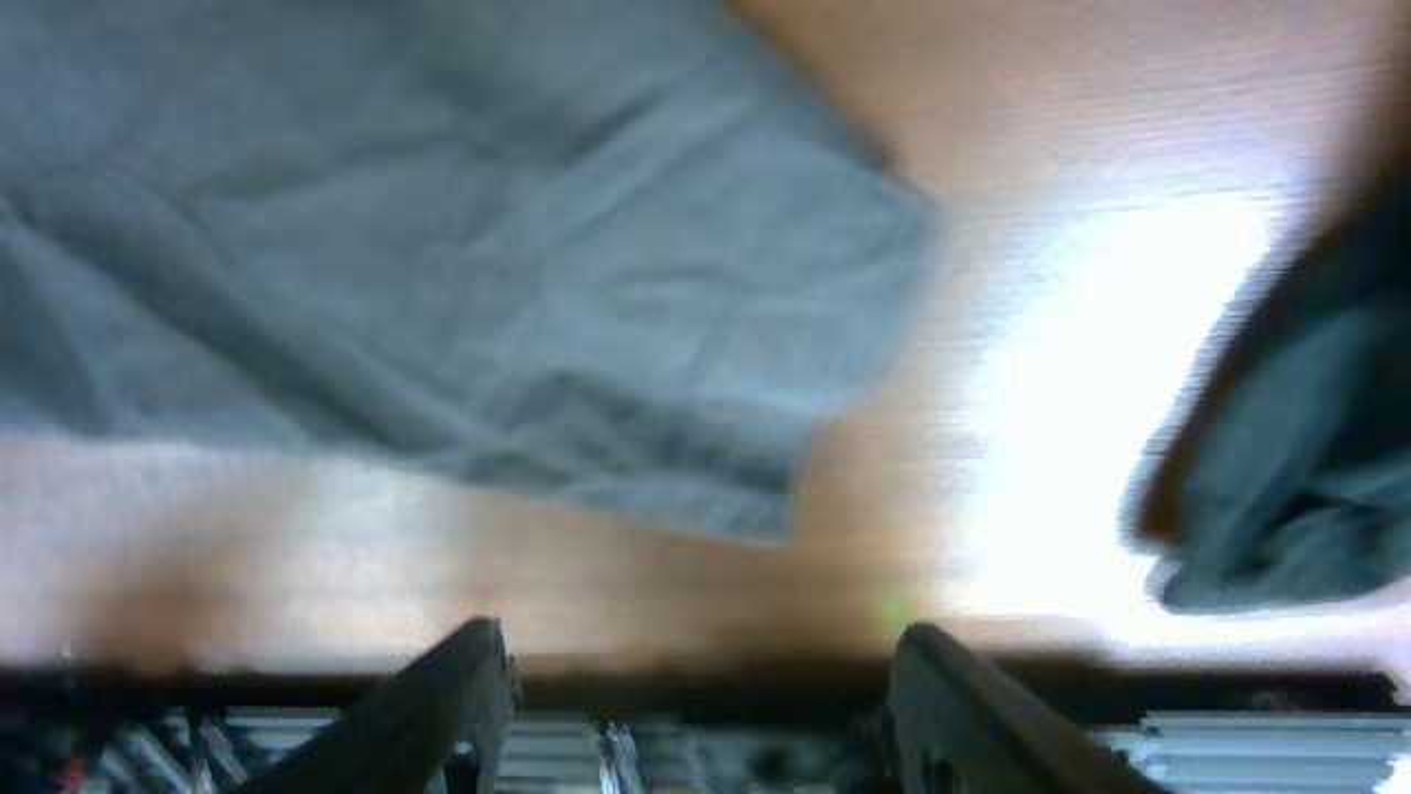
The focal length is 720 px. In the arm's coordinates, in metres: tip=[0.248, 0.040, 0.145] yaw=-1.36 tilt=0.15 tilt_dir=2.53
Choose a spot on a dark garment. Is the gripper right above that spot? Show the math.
Dark garment: at (1295, 492)
Spot straight below the gripper: (755, 254)
Error right in the picture ≈ 0.183 m
Error up in the picture ≈ -0.069 m
Picture right, in the arm's axes = (cos(yaw), sin(yaw)) = (cos(-1.36), sin(-1.36)) = (0.209, -0.978)
Picture up, in the arm's axes = (-sin(yaw), cos(yaw)) = (0.978, 0.209)
Move = error right × picture right + error up × picture up = 0.183 × (0.209, -0.978) + (-0.069) × (0.978, 0.209) = (-0.029, -0.193) m
Target = tip + move = (0.248, 0.040) + (-0.029, -0.193) = (0.219, -0.153) m
Length of the move = √((-0.029)² + (-0.193)²) = 0.195 m
Lined up (within 0.02 m)? 0.195 ≥ 0.02, so no
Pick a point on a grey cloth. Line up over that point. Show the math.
Grey cloth: at (488, 241)
Spot straight below the gripper: (755, 254)
Error right in the picture ≈ -0.090 m
Error up in the picture ≈ 0.000 m
Picture right, in the arm's axes = (cos(yaw), sin(yaw)) = (cos(-1.36), sin(-1.36)) = (0.209, -0.978)
Picture up, in the arm's axes = (-sin(yaw), cos(yaw)) = (0.978, 0.209)
Move = error right × picture right + error up × picture up = -0.090 × (0.209, -0.978) + 0.000 × (0.978, 0.209) = (-0.019, 0.088) m
Target = tip + move = (0.248, 0.040) + (-0.019, 0.088) = (0.229, 0.128) m
Length of the move = √((-0.019)² + 0.088²) = 0.090 m
Lined up before moving (within 0.02 m)? 0.090 ≥ 0.02, so no
